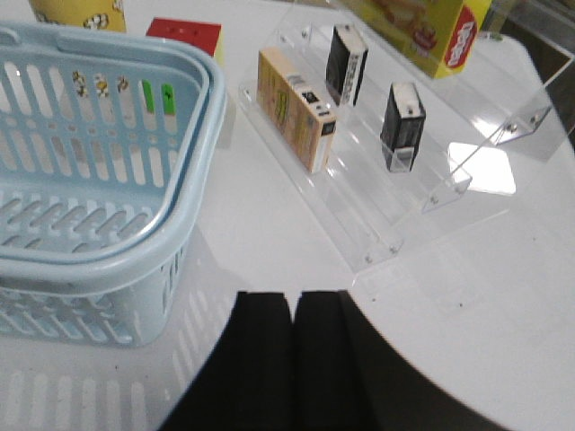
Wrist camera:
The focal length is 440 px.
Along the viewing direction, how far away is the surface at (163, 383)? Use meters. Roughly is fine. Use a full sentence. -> The surface at (163, 383) sits 0.37m from the camera.
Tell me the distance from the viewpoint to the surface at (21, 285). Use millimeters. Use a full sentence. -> The distance from the camera to the surface at (21, 285) is 224mm.
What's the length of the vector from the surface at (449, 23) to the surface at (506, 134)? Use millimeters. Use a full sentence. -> The surface at (449, 23) and the surface at (506, 134) are 110mm apart.
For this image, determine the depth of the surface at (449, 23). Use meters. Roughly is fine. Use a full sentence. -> The z-distance from the camera to the surface at (449, 23) is 0.40m.
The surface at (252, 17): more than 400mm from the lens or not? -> Yes.
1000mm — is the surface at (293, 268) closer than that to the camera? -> Yes.
